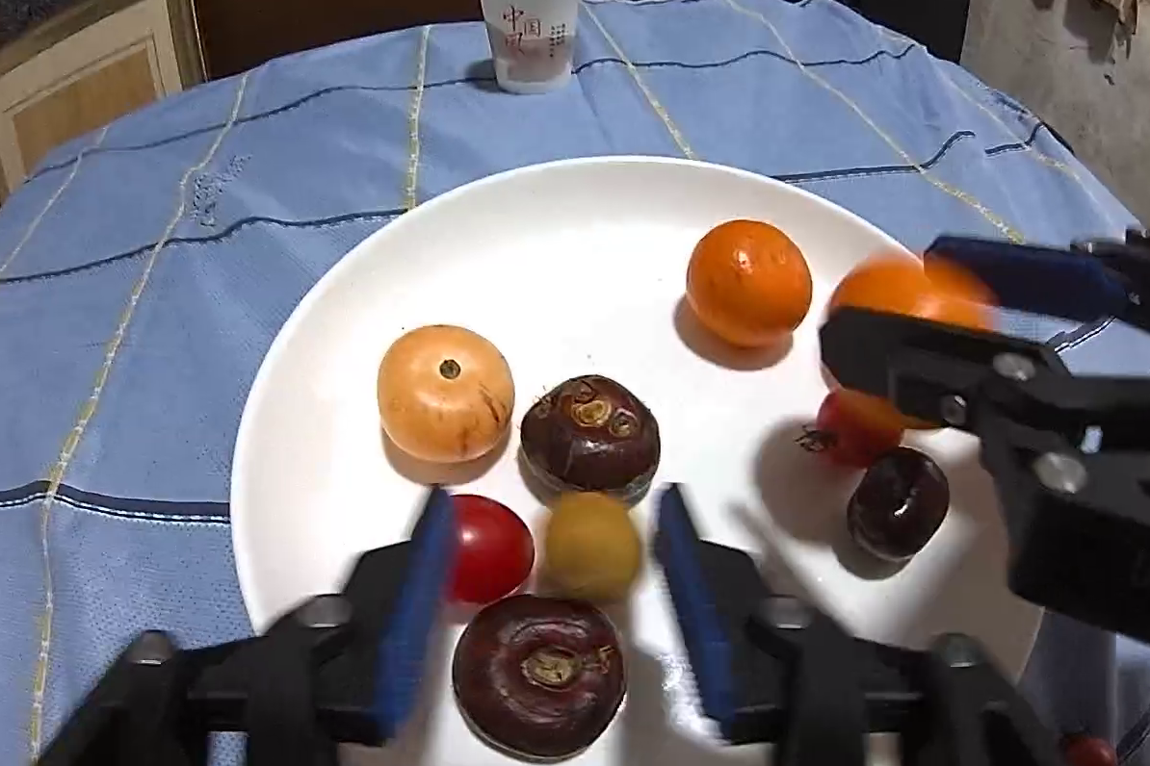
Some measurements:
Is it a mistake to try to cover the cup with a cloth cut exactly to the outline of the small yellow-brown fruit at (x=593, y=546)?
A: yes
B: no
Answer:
A
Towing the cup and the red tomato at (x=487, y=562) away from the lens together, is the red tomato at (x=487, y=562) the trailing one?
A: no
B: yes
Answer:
B
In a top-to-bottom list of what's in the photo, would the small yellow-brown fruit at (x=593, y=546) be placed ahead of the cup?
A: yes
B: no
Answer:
B
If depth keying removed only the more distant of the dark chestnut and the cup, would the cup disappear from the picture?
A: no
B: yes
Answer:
B
